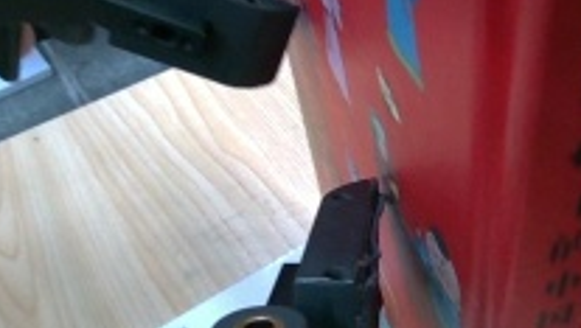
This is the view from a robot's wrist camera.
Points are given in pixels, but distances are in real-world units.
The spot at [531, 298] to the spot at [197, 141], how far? 338 millimeters
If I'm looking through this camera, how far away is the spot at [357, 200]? 94 millimeters
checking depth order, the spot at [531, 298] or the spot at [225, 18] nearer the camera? the spot at [531, 298]
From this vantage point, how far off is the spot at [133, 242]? 338 millimeters
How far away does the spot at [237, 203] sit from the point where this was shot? 343 millimeters
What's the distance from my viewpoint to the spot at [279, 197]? 340 millimeters
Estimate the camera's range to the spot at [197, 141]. 384 millimeters
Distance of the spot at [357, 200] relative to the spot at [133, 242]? 263 millimeters
